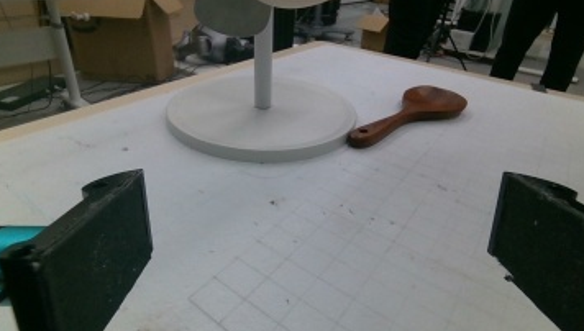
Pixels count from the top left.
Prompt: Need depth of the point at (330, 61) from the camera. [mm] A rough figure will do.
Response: 625

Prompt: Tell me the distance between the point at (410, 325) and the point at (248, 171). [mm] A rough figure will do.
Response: 174

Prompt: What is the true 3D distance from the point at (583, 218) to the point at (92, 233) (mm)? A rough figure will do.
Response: 90

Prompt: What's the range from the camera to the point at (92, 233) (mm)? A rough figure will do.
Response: 66

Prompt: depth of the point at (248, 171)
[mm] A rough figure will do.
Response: 308

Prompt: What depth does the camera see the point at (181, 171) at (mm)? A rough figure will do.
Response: 301

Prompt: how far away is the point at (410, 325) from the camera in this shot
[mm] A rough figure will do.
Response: 190

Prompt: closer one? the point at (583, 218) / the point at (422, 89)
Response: point at (583, 218)

